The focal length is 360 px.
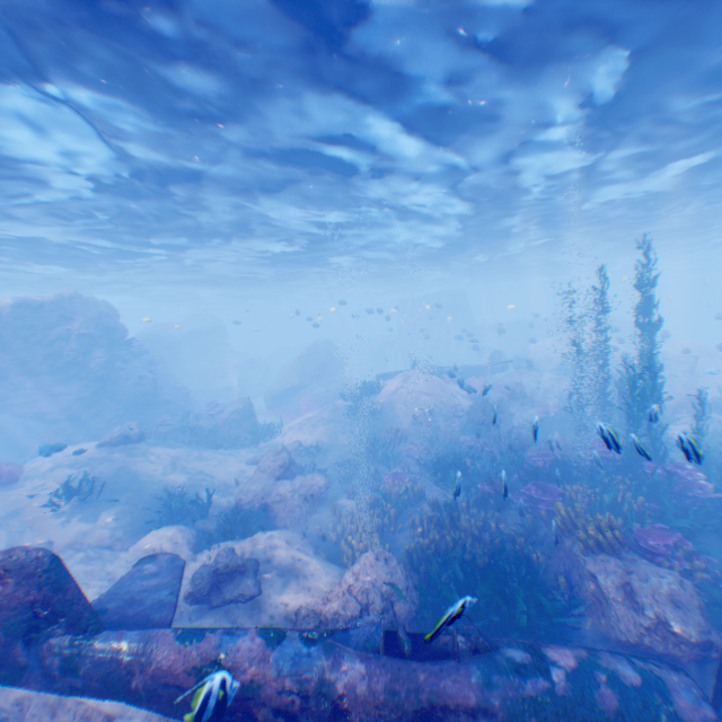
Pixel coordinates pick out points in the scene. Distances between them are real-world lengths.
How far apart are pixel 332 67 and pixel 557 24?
5036 millimetres

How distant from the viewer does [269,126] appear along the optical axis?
35.6 ft

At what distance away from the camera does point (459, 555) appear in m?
8.67

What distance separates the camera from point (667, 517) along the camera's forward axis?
9.43 m

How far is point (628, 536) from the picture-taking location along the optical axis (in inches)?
340

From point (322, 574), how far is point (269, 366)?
37.9 meters

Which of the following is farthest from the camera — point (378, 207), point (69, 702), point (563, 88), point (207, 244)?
point (207, 244)

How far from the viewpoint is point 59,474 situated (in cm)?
1336

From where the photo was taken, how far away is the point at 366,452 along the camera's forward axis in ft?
55.4

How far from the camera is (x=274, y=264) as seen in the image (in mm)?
30516

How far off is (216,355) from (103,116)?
34.7 meters

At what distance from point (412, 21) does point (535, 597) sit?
12.4 m

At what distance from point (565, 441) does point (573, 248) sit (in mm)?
23222

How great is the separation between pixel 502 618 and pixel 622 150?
16.7m

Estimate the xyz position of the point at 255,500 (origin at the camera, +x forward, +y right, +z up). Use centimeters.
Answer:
(1298, -379, -501)

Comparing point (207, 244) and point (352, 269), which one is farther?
point (352, 269)

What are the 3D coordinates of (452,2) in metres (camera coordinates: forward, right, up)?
(7.15, 1.82, 7.09)

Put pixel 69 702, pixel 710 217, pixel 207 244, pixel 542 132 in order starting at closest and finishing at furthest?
pixel 69 702, pixel 542 132, pixel 207 244, pixel 710 217

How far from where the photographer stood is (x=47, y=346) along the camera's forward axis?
1950cm

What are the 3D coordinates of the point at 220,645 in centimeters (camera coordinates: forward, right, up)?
(518, -202, -409)

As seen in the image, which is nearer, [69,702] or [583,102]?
[69,702]

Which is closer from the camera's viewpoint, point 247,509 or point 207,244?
point 247,509

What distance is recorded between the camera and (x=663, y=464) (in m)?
11.2
